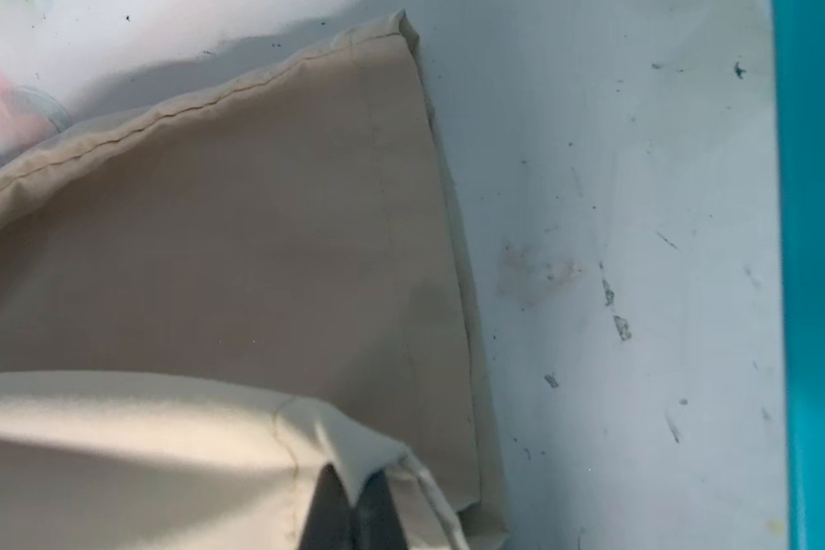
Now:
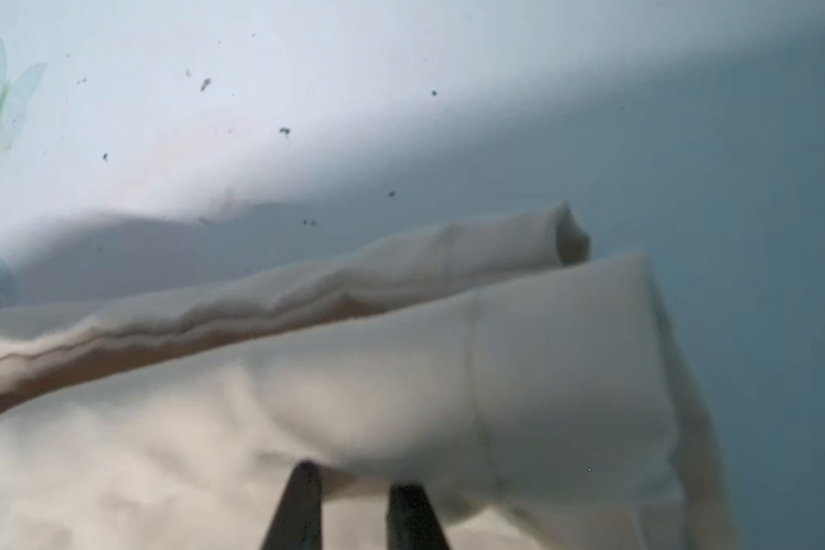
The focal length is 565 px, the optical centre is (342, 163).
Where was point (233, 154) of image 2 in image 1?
[222, 9]
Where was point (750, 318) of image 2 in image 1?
[492, 64]
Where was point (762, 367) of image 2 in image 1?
[496, 84]
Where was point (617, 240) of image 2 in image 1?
[437, 35]
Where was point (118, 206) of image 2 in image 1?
[143, 50]
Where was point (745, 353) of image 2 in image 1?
[489, 80]
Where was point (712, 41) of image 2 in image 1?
out of view
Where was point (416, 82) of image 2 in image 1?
out of view
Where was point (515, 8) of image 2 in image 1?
out of view
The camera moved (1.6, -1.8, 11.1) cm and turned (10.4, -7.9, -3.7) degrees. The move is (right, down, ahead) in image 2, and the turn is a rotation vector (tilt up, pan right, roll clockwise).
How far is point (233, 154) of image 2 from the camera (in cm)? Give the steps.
Match in image 1: (222, 9)
Lens distortion: small, but non-square pixels can throw off triangulation
Depth ~ 16.4 cm
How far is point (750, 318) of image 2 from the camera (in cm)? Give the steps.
Match in image 1: (492, 64)
Lens distortion: small, but non-square pixels can throw off triangulation
Depth ~ 10.1 cm
